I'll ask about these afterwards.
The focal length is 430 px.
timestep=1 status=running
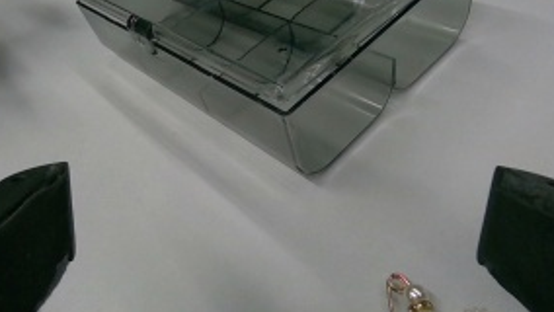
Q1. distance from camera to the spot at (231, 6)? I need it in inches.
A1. 9.5 in

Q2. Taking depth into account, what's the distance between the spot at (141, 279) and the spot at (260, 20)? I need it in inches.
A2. 5.8 in

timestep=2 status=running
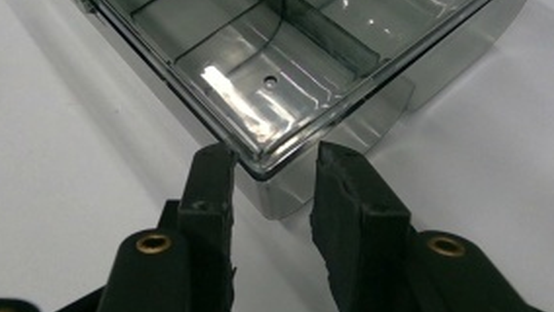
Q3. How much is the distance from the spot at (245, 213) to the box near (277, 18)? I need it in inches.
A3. 3.1 in

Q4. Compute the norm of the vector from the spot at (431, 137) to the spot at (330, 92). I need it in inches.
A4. 1.5 in

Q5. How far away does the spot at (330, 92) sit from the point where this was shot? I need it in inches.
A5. 6.4 in

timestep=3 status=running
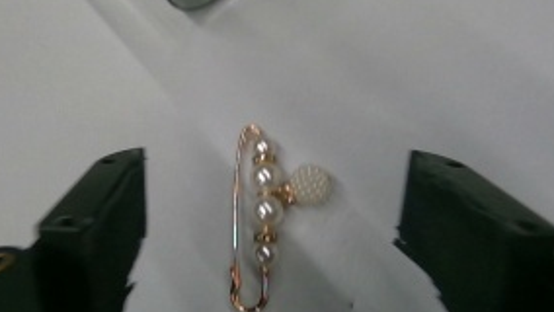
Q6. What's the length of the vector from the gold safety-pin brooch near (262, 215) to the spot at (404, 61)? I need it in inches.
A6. 2.7 in

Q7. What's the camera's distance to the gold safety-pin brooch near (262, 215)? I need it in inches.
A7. 5.1 in

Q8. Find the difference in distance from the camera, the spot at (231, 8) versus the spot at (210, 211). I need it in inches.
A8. 1.0 in

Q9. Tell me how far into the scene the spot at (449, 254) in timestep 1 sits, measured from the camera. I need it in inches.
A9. 5.9 in

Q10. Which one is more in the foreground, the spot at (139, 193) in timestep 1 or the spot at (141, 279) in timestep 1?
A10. the spot at (141, 279) in timestep 1

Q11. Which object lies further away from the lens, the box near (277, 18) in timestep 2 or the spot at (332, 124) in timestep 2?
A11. the box near (277, 18) in timestep 2

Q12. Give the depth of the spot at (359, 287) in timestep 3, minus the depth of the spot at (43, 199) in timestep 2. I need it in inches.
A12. -1.1 in

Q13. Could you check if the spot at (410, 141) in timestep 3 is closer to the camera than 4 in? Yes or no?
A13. no

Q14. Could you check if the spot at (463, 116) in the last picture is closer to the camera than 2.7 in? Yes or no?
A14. no

